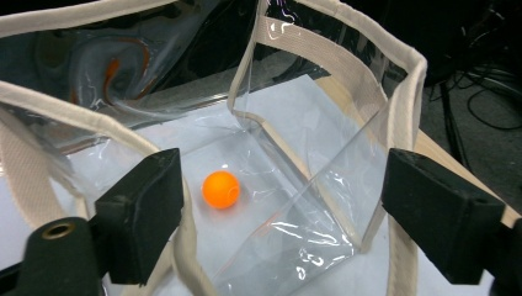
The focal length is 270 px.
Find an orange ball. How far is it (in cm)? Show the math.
Location: (219, 189)
Endpoints: (202, 190), (239, 190)
Size in the image = 239 - 202 = 37 px
Real size ≈ 3.9 cm
Depth = focal length * real size / size in the image = 270 * 3.9 / 37 = 28.5 cm
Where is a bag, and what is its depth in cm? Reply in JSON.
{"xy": [292, 89], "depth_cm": 42.4}
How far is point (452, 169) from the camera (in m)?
0.359
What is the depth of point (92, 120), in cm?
13.1
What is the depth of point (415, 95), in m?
0.121
